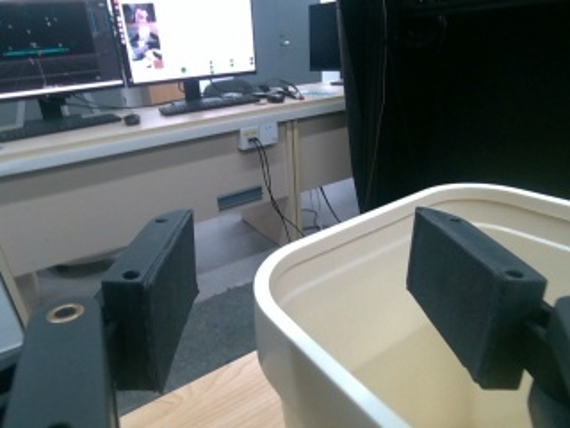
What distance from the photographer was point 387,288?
0.22 metres

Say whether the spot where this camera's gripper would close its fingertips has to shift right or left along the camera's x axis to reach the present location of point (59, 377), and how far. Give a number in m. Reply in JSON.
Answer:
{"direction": "left", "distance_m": 0.034}

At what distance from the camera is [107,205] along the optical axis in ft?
4.39

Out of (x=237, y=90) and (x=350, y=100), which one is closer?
(x=350, y=100)

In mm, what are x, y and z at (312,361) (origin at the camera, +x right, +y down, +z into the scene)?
(8, 43, 113)

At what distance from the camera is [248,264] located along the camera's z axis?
6.028ft

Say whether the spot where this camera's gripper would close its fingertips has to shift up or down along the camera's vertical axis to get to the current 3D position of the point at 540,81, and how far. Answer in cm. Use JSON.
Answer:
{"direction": "up", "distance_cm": 38.5}

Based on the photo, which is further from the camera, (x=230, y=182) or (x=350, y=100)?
(x=230, y=182)

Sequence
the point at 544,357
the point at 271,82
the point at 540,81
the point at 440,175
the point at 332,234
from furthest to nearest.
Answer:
the point at 271,82
the point at 440,175
the point at 540,81
the point at 332,234
the point at 544,357

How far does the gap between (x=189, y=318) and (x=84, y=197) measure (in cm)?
60.3

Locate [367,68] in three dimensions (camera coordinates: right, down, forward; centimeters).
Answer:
(29.4, -51.9, 139.7)

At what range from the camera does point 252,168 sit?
5.276 ft

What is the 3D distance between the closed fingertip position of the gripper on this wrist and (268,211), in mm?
1846

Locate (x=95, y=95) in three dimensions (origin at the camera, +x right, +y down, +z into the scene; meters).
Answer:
(-0.983, -0.613, 1.945)

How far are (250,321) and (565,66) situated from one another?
4.127 feet

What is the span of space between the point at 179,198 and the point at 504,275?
147.5 cm

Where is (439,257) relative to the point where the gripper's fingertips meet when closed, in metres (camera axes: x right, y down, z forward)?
(0.032, 0.003, -0.022)

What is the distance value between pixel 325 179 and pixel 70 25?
122.4 centimetres

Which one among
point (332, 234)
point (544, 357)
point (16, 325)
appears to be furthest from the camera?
point (16, 325)

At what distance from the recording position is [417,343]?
25.1cm

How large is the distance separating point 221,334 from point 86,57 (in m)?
1.20

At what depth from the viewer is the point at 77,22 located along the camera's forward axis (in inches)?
56.35

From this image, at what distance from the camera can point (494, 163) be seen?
1.33m

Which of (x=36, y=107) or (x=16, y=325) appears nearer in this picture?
(x=16, y=325)

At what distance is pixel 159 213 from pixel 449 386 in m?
1.32

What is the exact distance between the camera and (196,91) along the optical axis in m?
1.78

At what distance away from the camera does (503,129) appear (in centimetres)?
127.4
